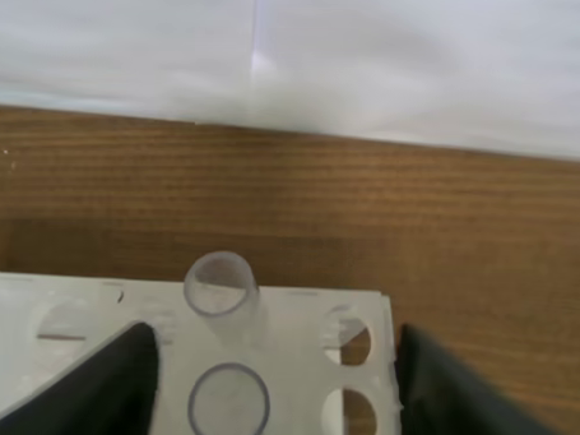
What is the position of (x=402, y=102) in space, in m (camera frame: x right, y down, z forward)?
(0.070, -0.072, 0.265)

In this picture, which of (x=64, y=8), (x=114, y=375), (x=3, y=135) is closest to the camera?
(x=114, y=375)

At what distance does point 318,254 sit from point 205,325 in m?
0.12

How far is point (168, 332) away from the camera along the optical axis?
5.04 inches

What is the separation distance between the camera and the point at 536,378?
9.01 inches

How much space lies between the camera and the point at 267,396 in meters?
0.12

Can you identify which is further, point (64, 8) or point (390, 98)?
point (390, 98)

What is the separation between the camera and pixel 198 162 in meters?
0.27

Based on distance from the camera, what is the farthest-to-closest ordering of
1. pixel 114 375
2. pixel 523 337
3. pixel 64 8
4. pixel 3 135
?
pixel 3 135
pixel 523 337
pixel 64 8
pixel 114 375

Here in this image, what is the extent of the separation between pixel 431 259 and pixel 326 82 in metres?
0.12

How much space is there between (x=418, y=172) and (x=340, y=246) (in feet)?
0.27

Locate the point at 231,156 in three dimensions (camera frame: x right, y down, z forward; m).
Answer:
(-0.038, -0.040, 0.272)

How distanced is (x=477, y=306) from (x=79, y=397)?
0.23 metres

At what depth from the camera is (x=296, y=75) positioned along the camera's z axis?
249 millimetres

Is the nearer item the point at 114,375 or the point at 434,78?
the point at 114,375

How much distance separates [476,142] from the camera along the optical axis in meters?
0.29

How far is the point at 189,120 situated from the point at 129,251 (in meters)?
0.10

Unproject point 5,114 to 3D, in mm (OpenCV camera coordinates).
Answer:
(-187, -68, 267)

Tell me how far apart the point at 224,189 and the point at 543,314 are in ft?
0.67

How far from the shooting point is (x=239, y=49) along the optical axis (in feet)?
0.76

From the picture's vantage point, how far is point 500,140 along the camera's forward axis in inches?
11.54

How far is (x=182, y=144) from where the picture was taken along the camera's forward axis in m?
0.27
